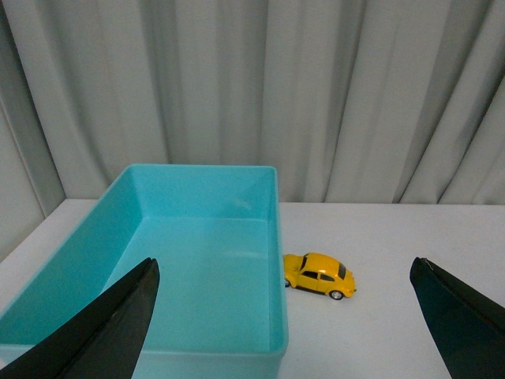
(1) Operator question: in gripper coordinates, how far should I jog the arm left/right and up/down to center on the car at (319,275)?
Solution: Right 76 mm; down 219 mm.
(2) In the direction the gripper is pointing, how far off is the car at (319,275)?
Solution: 216 mm.
